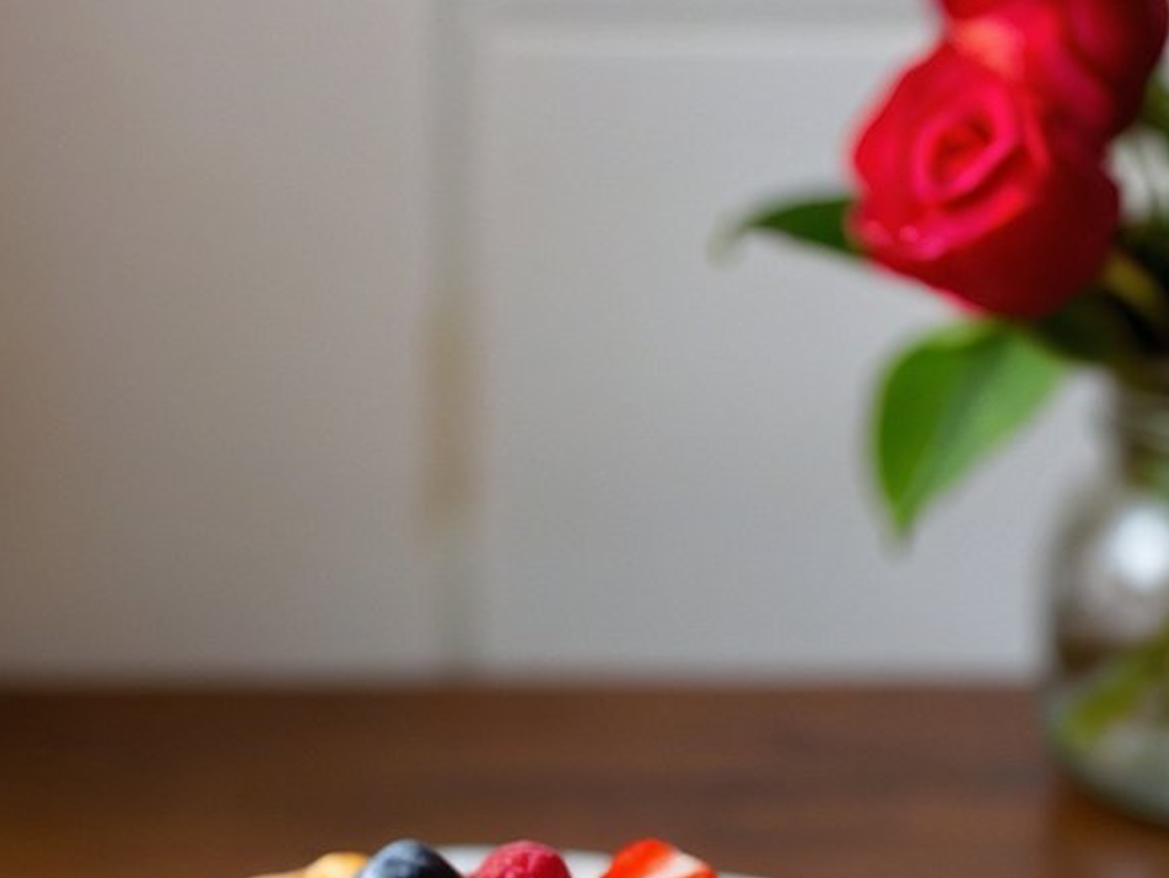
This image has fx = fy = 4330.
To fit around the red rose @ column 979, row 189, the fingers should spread 4.9 cm.
